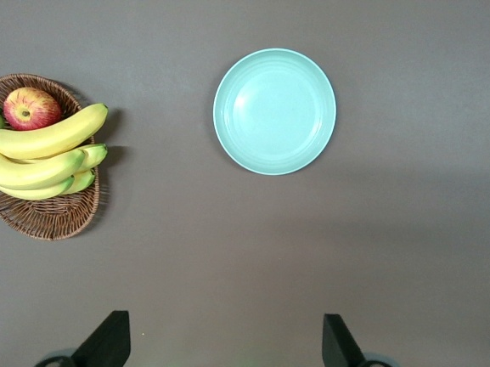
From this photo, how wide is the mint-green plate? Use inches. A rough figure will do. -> about 8 inches
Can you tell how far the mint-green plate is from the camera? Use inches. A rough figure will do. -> about 22 inches
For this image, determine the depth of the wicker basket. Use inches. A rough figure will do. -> about 23 inches
